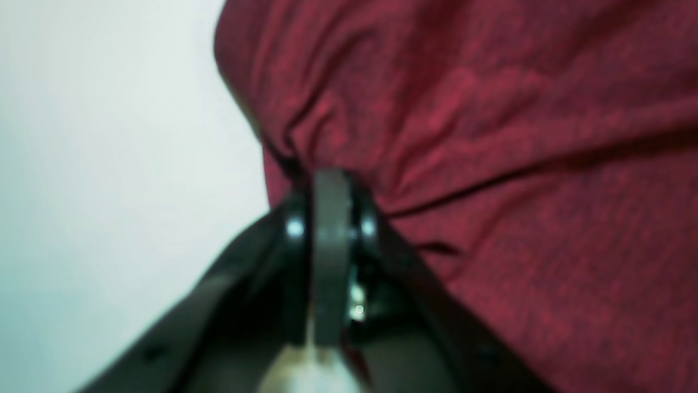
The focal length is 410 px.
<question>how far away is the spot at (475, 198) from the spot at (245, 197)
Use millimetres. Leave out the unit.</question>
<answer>69</answer>
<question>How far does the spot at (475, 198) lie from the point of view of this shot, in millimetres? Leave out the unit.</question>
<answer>126</answer>
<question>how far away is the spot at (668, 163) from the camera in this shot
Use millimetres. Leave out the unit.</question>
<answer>129</answer>
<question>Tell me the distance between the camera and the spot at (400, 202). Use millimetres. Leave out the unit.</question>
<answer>123</answer>
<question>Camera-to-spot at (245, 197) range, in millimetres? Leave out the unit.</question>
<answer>122</answer>
